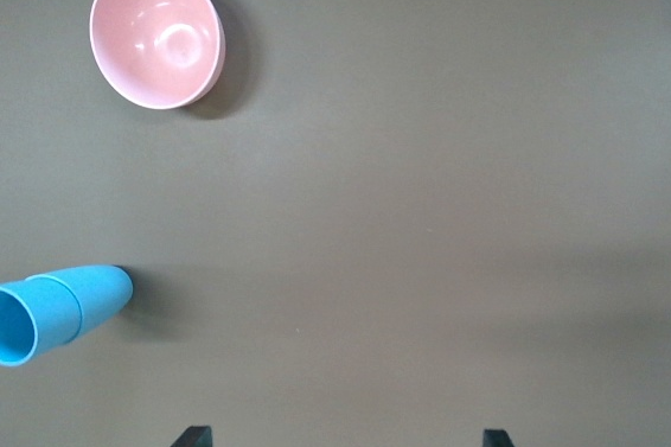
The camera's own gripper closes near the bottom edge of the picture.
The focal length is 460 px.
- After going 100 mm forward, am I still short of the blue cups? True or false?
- True.
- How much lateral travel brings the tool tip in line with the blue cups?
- Left 305 mm.
